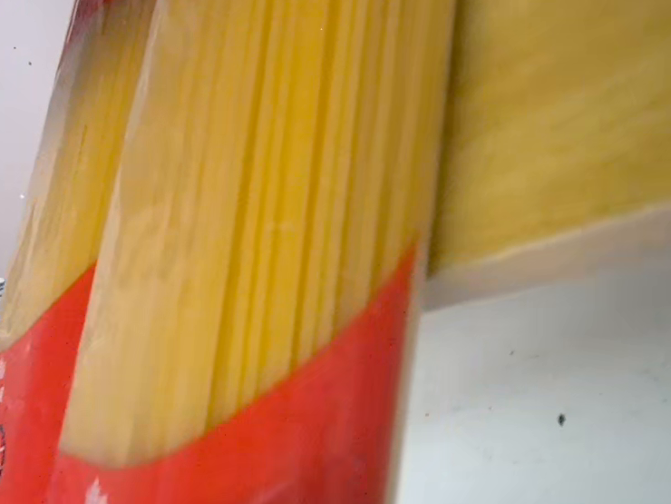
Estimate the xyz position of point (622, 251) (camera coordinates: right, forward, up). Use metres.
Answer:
(0.033, 0.083, 0.000)

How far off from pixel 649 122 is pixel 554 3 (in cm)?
2.5

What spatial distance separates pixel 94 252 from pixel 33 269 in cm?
3.5

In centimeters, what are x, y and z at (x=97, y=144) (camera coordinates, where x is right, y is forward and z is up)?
(-7.2, 17.6, 3.0)

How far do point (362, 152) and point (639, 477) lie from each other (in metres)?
0.180

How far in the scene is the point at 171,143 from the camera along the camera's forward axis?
0.107 metres

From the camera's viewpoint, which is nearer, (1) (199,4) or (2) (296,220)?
(2) (296,220)

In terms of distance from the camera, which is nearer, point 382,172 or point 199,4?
point 382,172

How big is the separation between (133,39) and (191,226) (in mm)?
107

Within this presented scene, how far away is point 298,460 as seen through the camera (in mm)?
80

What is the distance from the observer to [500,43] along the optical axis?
0.328 ft

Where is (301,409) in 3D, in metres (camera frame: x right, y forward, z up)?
(-0.005, 0.082, -0.020)

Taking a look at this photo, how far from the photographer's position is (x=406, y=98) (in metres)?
0.097

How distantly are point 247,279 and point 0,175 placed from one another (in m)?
0.633

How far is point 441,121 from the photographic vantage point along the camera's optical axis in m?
0.101

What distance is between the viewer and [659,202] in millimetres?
76

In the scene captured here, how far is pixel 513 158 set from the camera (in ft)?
0.301

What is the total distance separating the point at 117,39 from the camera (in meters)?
0.187

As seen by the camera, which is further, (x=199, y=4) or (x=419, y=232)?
(x=199, y=4)

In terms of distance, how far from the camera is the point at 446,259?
0.095 meters

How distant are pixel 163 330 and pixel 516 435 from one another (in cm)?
19.8
